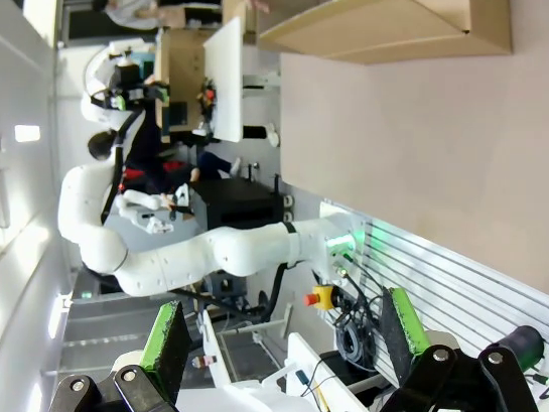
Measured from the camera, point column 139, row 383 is 0.09 m away.
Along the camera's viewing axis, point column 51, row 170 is 4.65 m out.
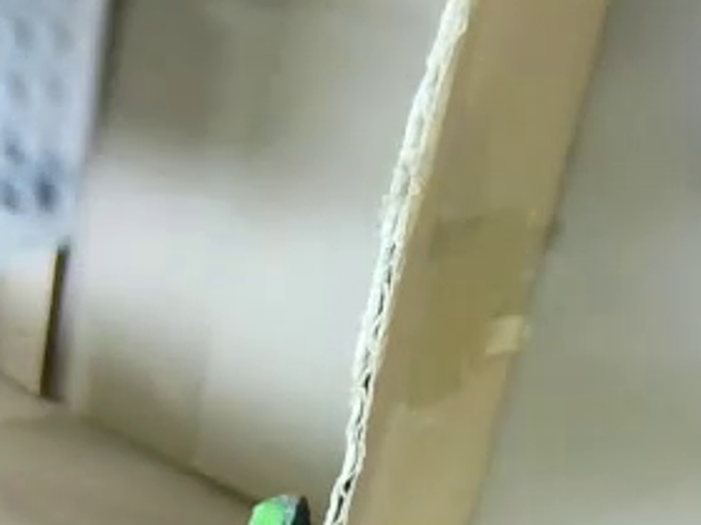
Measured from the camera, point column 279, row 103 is 0.36 m away.
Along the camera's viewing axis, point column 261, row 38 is 0.36 m out.
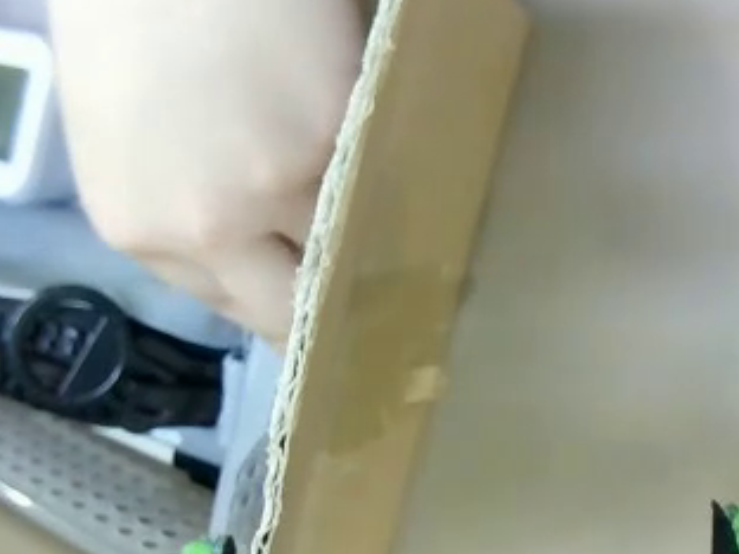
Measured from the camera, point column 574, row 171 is 0.30 m away.
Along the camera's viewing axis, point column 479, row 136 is 0.29 m out.
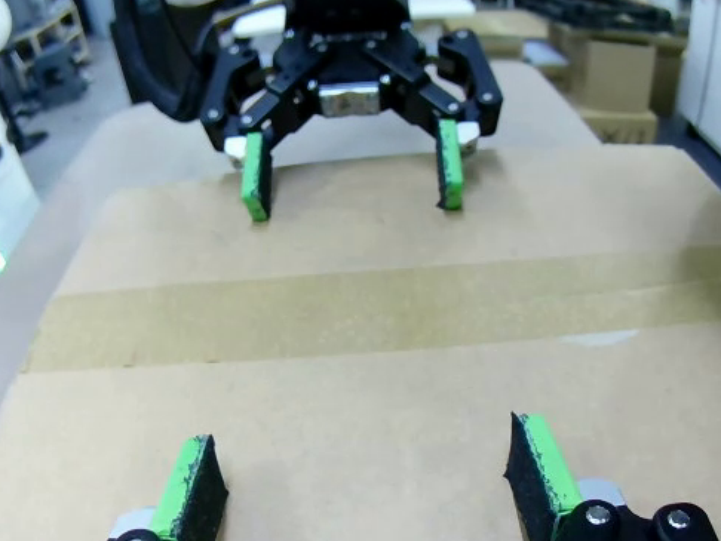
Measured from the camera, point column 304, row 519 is 0.13 m away.
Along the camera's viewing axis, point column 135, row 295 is 0.21 m out.
